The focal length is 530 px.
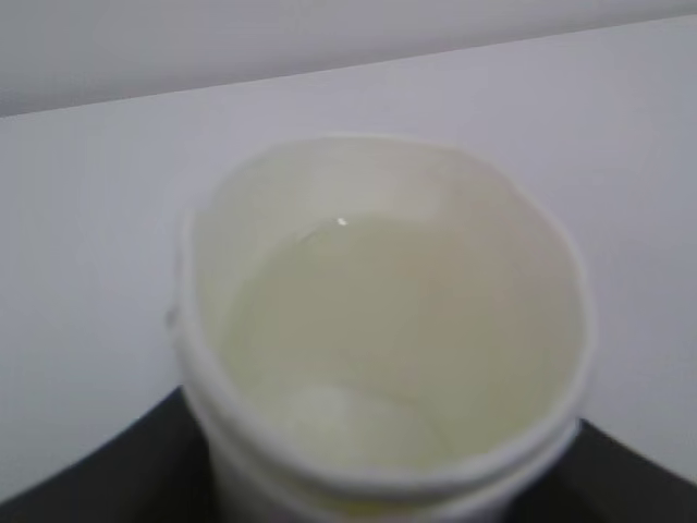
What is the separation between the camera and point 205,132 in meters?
0.297

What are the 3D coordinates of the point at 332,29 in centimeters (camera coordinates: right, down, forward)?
(-1.1, -14.9, 37.5)

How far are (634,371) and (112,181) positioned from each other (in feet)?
0.755

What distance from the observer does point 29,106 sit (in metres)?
0.337

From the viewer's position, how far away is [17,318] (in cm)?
18.5

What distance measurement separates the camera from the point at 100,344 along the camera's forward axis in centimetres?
17.6

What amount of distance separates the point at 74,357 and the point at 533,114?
10.34 inches

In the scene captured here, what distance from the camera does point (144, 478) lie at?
0.070 m

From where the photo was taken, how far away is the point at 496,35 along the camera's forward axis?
1.404 ft

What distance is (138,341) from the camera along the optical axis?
17.6 cm

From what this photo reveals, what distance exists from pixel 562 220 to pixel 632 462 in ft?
0.544

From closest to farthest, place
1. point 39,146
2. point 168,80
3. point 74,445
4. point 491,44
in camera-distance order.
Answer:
1. point 74,445
2. point 39,146
3. point 168,80
4. point 491,44

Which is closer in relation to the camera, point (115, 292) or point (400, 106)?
point (115, 292)

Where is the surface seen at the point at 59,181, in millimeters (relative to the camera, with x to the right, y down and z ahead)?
(-138, -30, 258)

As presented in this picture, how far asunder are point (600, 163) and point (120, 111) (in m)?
0.269

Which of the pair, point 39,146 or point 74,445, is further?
point 39,146

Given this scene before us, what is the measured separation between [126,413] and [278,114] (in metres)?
0.203

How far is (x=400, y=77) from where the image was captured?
0.358 m

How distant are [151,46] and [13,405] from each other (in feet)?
0.826

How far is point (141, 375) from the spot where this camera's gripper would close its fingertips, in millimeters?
81

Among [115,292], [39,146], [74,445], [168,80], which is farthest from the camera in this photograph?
[168,80]

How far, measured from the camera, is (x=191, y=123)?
1.004 ft

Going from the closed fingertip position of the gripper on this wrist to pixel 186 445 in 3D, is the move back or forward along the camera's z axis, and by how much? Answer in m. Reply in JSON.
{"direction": "back", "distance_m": 0.040}

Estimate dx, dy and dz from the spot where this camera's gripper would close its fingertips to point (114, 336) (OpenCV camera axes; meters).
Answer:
(-0.080, -0.005, 0.059)

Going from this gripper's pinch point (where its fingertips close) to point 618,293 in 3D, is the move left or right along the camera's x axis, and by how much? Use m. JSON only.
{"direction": "right", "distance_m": 0.093}

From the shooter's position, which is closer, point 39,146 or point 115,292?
point 115,292

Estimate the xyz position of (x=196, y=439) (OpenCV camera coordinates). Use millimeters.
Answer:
(-23, 30, 83)
